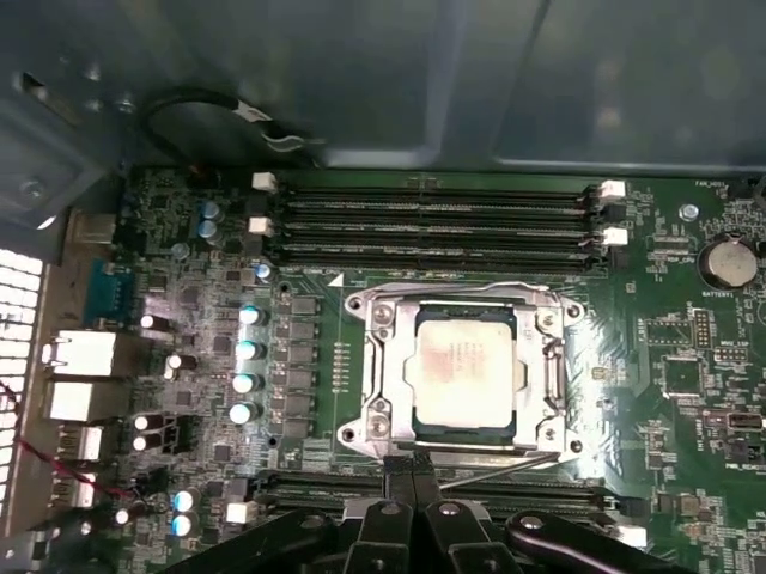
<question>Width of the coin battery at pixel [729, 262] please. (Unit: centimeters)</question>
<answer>~2.4 centimeters</answer>
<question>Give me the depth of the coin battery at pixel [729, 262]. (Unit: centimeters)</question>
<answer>~19.9 centimeters</answer>
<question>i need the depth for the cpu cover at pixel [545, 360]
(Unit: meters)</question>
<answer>~0.195 meters</answer>
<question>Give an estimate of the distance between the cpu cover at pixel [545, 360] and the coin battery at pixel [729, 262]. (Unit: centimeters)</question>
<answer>~9.0 centimeters</answer>
